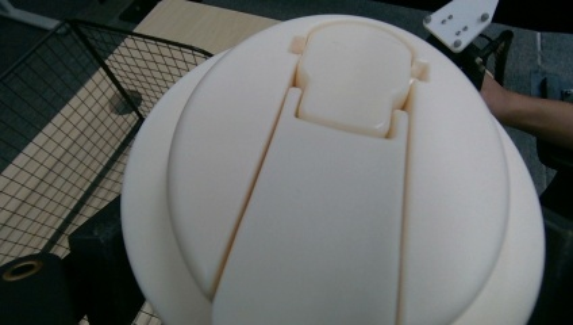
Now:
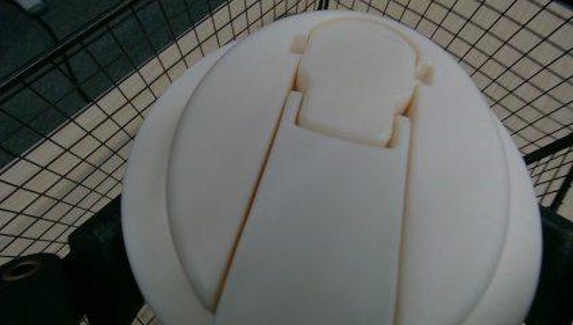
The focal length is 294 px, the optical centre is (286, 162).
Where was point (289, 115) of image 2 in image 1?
moved
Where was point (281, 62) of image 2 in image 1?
moved
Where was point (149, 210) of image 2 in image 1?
moved
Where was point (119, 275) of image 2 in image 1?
on the gripper
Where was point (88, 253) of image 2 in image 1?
on the gripper
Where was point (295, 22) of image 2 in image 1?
moved
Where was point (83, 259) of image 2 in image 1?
on the gripper
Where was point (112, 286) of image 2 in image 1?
on the gripper
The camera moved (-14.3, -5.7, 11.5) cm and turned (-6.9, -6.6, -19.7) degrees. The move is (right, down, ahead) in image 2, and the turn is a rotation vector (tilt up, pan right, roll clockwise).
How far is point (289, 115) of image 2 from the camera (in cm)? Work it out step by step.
In image 1: it moved, so can't triangulate
Estimated depth ≈ 6.4 cm
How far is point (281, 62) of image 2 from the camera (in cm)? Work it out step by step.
In image 1: it moved, so can't triangulate
Estimated depth ≈ 7.1 cm
